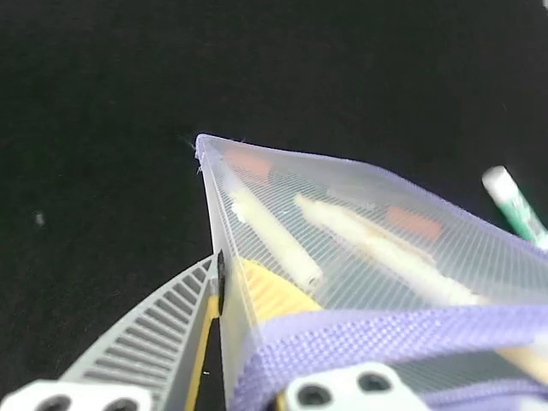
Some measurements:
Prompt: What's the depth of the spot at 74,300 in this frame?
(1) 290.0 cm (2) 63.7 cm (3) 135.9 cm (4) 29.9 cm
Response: (4)

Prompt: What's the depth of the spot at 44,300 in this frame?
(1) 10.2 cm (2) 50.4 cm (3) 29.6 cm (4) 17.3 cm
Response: (3)

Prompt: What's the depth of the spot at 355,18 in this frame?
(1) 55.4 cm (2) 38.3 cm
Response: (2)

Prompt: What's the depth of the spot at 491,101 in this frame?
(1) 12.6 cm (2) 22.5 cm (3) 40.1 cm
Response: (3)

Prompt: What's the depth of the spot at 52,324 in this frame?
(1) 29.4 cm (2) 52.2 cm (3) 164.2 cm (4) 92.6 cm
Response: (1)

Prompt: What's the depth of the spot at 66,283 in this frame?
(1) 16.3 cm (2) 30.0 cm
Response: (2)

